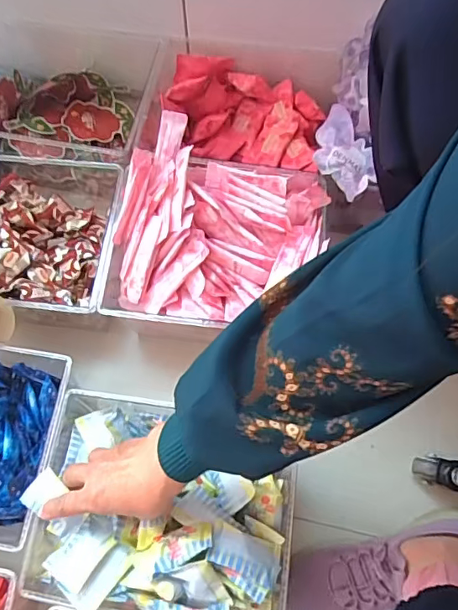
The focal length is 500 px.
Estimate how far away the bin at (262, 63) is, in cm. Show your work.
Edges: (143, 91), (333, 98)
Actual size ~ 26.8 cm
Size in pixels = sqrt((333 - 143)**2 + (98 - 91)**2) = 190 px
Depth = focal length * actual size / size in pixels = 500 * 26.8 / 190 = 70.5 cm
